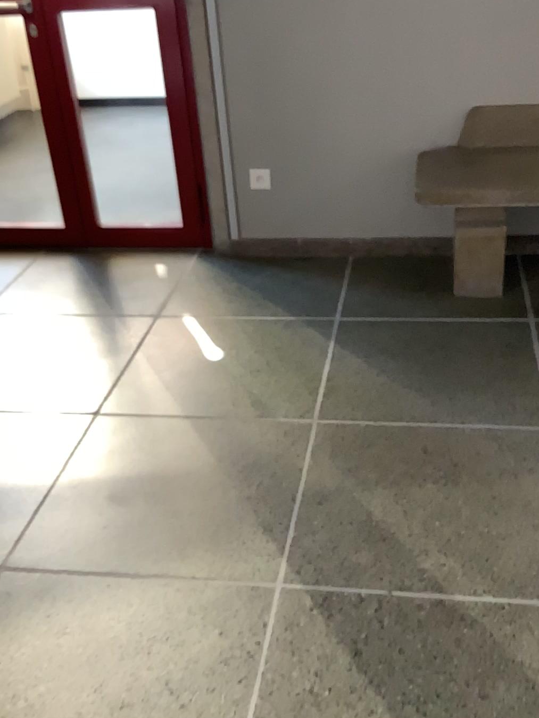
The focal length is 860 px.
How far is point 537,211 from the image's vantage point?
314 centimetres

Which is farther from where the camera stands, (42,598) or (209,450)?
(209,450)

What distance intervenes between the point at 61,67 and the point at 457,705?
296 cm

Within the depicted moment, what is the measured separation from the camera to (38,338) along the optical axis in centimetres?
317

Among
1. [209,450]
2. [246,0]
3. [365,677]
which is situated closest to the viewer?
[365,677]

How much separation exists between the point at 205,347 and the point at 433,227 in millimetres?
1182

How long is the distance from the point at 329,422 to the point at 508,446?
0.52m

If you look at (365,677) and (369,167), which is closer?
(365,677)

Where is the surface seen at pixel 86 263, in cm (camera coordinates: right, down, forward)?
(-81, -43, 383)

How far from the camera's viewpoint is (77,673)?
1.83 meters

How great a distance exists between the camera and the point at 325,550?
2098mm

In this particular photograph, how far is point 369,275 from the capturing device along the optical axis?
347 centimetres

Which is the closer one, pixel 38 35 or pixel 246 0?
pixel 246 0

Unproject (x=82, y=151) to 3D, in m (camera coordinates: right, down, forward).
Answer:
(-0.85, -0.94, 3.88)

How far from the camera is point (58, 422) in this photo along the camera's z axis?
8.80 feet

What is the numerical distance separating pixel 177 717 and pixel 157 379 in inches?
52.3

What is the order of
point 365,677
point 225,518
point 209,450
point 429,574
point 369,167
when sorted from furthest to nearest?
point 369,167
point 209,450
point 225,518
point 429,574
point 365,677

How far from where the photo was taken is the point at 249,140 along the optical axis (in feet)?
11.6

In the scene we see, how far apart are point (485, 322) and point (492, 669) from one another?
1.54 meters

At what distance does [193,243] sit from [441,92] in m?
1.24

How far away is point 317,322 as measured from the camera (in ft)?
10.2

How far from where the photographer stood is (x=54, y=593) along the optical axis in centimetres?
204

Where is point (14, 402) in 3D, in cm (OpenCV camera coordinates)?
(-82, 14, 280)
